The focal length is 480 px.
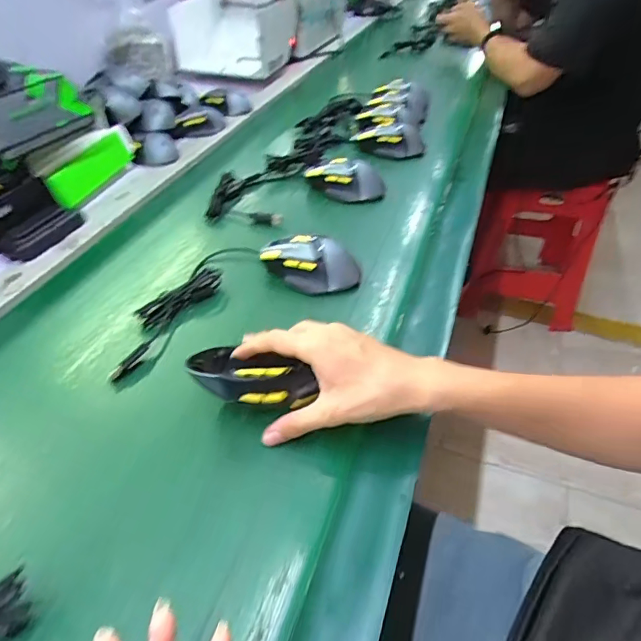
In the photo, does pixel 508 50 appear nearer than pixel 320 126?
No

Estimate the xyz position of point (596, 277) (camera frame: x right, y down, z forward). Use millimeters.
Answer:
(1028, -158, 1773)

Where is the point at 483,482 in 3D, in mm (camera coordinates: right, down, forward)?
(379, 376, 1105)

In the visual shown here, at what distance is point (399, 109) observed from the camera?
2.792 feet

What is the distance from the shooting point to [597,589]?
337mm

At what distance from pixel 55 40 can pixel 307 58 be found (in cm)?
55.4

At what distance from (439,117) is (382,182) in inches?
21.99

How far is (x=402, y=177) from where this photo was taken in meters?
0.749

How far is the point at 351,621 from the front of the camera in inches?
11.48

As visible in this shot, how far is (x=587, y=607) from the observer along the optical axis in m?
0.326

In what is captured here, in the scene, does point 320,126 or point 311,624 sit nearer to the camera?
point 311,624

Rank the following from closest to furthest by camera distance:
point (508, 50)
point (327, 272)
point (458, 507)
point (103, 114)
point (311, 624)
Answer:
point (311, 624)
point (327, 272)
point (103, 114)
point (508, 50)
point (458, 507)

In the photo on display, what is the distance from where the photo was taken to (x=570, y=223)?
1.607 metres

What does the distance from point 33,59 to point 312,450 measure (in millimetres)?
972

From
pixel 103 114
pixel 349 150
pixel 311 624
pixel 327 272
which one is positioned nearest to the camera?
pixel 311 624

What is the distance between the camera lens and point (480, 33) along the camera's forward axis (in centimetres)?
121.3

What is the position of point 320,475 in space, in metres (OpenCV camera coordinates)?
(0.000, 0.118, 0.362)

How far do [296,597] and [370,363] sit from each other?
165 millimetres

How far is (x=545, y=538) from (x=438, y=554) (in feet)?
2.504

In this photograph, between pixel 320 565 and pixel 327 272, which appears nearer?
pixel 320 565

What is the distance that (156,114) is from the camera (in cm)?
74.9

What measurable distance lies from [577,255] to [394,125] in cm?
87.1

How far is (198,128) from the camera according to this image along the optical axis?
812 millimetres
